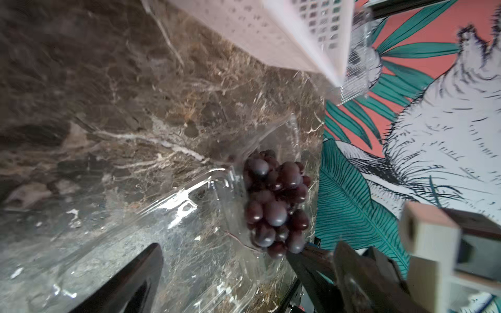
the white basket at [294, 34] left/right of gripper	right
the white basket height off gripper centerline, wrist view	up 9.9 cm
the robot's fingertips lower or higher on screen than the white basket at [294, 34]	lower
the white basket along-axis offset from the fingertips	5.9 cm
